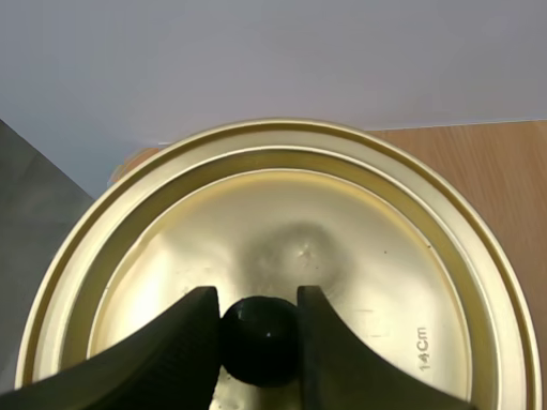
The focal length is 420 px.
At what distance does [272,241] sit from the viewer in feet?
0.493

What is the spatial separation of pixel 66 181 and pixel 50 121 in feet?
4.051

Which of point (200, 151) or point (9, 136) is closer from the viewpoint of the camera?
point (200, 151)

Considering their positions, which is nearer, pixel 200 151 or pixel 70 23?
pixel 200 151

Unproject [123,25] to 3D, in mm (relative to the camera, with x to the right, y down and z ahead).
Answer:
(-119, -143, 336)

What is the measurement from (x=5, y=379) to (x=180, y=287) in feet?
4.291

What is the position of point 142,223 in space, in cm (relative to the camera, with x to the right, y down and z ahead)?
(-4.8, 0.7, 15.8)

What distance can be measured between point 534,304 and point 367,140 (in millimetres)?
213

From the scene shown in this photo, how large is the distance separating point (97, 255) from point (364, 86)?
0.276m

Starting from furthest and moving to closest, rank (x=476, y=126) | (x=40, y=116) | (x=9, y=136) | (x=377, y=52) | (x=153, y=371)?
(x=9, y=136) → (x=40, y=116) → (x=476, y=126) → (x=377, y=52) → (x=153, y=371)

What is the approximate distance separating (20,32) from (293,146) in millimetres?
322

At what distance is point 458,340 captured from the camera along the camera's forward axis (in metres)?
0.129

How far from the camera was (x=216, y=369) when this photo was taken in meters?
0.121

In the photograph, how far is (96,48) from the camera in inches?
14.21

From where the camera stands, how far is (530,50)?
29.8cm

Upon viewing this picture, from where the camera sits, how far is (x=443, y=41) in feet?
0.996

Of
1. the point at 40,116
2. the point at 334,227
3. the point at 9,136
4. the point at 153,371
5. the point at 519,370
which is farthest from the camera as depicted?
the point at 9,136

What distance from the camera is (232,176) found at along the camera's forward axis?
163 millimetres

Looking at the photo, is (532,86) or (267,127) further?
(532,86)

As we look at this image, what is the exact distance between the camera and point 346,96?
367 millimetres

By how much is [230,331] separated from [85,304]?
59mm

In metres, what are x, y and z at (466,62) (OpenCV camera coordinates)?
(0.153, -0.113, 0.316)

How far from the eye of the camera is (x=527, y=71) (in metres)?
0.314
